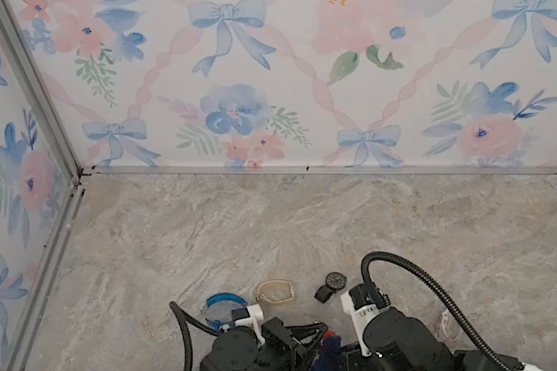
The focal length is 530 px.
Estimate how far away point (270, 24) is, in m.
1.001
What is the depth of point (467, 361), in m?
0.590
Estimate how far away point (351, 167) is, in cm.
127.2
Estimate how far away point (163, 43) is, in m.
1.030
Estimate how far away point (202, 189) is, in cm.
120.6
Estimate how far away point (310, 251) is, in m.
1.093
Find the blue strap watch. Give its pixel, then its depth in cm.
(219, 310), 100.7 cm
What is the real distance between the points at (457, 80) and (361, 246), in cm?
39.6
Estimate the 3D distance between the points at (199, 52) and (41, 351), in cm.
63.3
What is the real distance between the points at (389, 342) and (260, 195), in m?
0.665
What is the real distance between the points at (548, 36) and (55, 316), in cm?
108.1
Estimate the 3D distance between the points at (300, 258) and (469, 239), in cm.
35.8
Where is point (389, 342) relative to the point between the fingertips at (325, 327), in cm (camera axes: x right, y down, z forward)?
5.7, -2.8, -23.8
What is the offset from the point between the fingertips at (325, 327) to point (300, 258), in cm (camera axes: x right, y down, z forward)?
-3.6, -9.0, 27.1
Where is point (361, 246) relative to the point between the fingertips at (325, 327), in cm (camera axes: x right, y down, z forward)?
9.1, -11.2, 29.0
